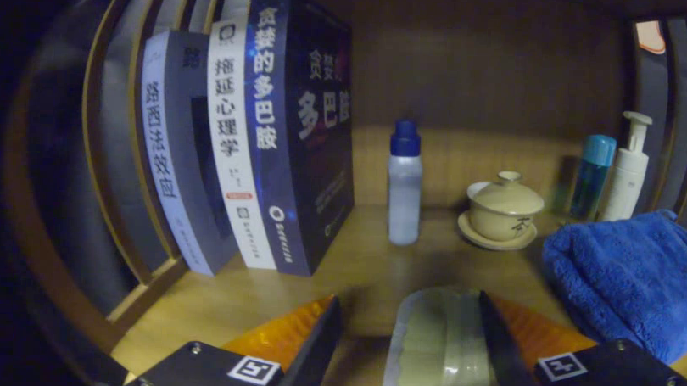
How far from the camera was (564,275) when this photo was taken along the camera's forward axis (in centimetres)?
15.4

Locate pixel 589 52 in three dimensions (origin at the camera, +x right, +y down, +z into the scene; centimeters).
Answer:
(31.4, -23.2, 21.5)

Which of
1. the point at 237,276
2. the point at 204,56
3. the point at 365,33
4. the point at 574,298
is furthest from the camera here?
the point at 365,33

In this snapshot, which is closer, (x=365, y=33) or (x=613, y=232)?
(x=613, y=232)

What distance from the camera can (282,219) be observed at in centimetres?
21.0

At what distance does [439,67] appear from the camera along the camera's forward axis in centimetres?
28.4

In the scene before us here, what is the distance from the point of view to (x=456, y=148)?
31.9cm

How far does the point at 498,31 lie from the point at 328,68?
0.220 meters

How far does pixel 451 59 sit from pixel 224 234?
327 mm

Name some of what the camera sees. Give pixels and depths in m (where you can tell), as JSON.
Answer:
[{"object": "blue cap", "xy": [405, 144], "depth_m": 0.236}, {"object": "slatted side wall", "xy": [117, 133]}, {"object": "teal-capped bottle", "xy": [591, 176], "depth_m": 0.224}, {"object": "clear sealed packet", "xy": [442, 363]}, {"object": "saucer", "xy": [499, 244], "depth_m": 0.231}, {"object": "white pump bottle", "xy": [628, 169], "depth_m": 0.195}]

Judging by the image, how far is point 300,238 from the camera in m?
0.214

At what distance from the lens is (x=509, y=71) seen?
0.264 metres

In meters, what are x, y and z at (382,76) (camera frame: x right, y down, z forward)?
(0.040, -0.159, 0.303)

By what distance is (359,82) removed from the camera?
1.021ft

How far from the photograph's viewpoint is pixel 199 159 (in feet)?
0.680

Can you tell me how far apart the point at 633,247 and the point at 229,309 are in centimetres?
32.2

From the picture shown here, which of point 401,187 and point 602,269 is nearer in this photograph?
point 602,269

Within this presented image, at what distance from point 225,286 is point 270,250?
59 mm
